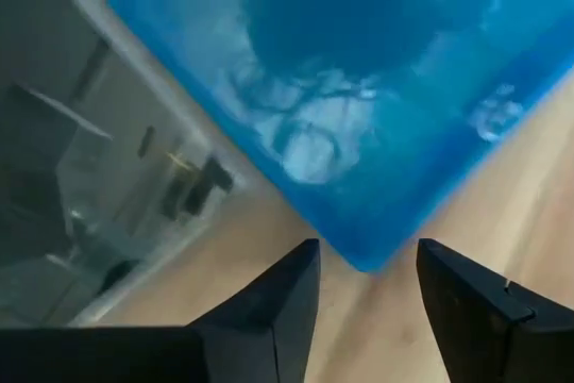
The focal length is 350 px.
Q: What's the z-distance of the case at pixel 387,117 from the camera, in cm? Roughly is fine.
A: About 12 centimetres
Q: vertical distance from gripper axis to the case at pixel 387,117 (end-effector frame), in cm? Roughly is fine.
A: 4 centimetres up
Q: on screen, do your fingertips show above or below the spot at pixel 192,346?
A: Above
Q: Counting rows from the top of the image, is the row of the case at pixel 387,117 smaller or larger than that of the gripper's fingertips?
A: Smaller
